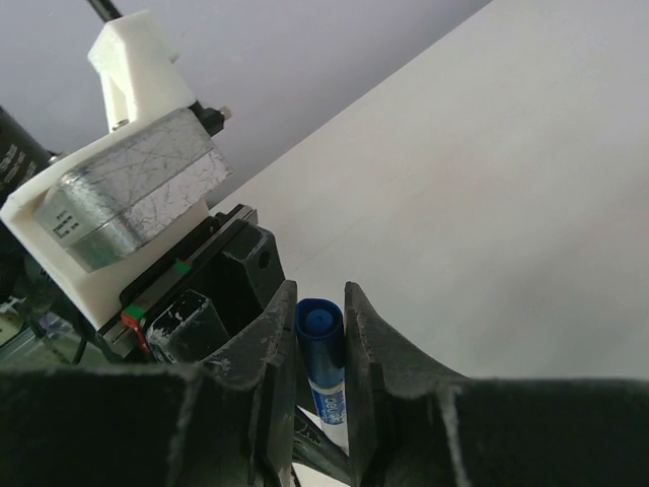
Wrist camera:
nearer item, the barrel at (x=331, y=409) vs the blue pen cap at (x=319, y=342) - the blue pen cap
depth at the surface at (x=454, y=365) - 322 mm
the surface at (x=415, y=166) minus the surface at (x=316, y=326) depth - 351 mm
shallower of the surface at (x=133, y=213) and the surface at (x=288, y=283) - the surface at (x=133, y=213)
